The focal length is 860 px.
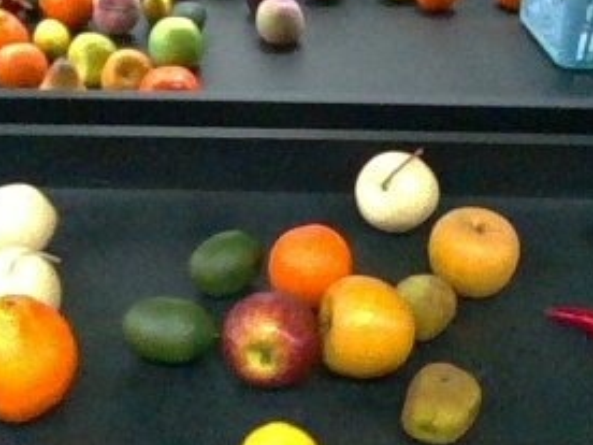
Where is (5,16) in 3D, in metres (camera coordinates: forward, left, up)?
(1.267, 0.439, 0.311)

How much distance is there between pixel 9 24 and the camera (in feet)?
4.11

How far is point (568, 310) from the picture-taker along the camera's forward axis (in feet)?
2.65

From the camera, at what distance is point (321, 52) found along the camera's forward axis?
138.2 cm

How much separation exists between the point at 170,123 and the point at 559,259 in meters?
0.49

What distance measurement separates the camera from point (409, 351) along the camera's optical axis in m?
0.72

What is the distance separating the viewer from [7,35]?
1.24 meters

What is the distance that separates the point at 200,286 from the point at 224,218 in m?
0.14

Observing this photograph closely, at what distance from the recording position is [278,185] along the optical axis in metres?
0.99

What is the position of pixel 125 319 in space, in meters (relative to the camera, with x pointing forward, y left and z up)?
(0.732, 0.147, -0.083)

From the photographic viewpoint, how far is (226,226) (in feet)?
3.04

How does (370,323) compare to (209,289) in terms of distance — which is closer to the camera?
(370,323)

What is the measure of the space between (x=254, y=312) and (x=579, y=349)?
296 millimetres

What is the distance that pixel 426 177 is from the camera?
0.91 m

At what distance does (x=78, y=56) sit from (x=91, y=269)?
473 mm

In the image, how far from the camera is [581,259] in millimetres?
896

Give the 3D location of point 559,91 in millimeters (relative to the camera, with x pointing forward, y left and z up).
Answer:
(1290, -391, 196)

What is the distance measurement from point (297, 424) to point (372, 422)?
60 mm

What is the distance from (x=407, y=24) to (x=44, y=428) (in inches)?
41.86

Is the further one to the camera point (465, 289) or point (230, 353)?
point (465, 289)
